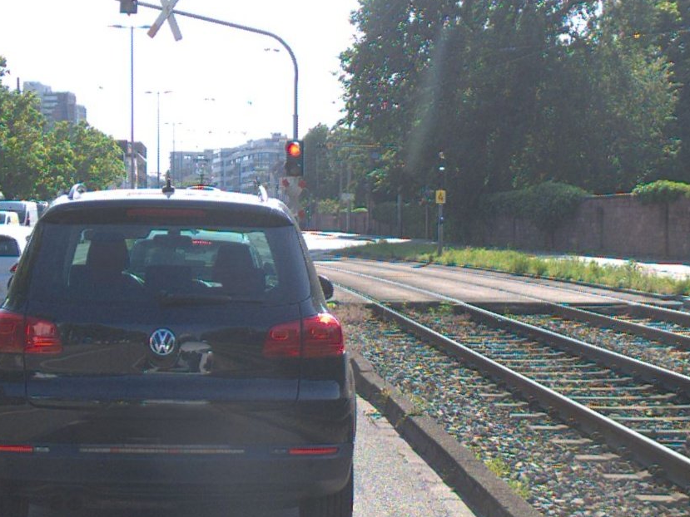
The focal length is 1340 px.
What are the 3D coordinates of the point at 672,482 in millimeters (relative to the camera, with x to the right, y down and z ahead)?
(2003, 1314, 8487)

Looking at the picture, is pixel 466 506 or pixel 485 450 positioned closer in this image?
pixel 466 506

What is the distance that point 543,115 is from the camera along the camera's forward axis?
6650cm

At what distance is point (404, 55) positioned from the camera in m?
74.3

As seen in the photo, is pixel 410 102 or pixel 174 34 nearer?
pixel 174 34

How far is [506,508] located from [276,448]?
1.89 metres

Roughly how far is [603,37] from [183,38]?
1804 inches

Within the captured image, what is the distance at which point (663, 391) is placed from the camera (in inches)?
506

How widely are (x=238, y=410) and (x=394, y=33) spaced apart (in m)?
66.7

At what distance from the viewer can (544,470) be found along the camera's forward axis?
8.43 m

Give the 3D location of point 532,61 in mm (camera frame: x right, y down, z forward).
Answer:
(9169, -9281, 66820)

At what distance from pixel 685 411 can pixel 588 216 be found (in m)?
39.9

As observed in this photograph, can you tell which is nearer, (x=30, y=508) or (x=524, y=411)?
(x=30, y=508)

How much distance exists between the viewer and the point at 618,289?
27.2m

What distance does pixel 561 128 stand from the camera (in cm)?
6990

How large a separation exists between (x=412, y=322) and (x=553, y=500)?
11818 mm

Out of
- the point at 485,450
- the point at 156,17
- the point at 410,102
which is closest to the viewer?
the point at 485,450

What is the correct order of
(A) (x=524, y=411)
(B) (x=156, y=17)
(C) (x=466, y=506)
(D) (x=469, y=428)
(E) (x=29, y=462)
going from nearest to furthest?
(E) (x=29, y=462)
(C) (x=466, y=506)
(D) (x=469, y=428)
(A) (x=524, y=411)
(B) (x=156, y=17)

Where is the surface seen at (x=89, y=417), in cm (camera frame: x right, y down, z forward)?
(-108, 64, 562)

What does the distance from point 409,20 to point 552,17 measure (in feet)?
37.8

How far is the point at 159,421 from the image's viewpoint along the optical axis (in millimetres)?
5716

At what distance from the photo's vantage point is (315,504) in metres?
5.88

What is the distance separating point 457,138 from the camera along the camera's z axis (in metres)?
68.3
